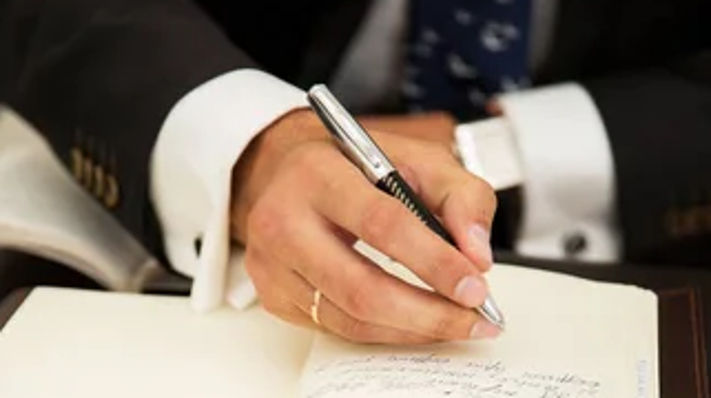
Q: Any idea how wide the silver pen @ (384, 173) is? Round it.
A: approx. 1cm
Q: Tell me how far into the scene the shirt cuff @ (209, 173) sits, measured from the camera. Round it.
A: approx. 112cm
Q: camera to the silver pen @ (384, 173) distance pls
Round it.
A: approx. 101cm
